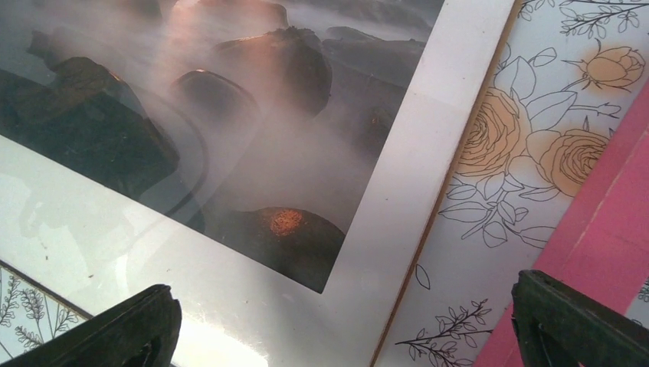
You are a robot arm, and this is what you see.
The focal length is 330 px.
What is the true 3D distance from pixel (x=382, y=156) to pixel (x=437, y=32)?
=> 5.6 cm
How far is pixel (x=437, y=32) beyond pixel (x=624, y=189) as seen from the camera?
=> 3.1 cm
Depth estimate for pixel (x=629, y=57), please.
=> 12.4 cm
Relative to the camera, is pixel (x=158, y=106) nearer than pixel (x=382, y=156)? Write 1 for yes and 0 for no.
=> 0
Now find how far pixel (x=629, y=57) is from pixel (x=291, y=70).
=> 13.1 cm
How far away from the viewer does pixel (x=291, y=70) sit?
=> 14.1 cm
